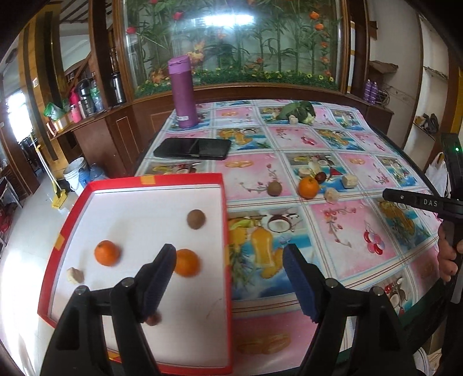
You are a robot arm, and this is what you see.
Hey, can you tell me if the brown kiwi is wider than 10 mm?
yes

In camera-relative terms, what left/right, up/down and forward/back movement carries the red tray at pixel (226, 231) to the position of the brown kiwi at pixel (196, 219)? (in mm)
39 mm to the left; 11 mm up; 23 mm forward

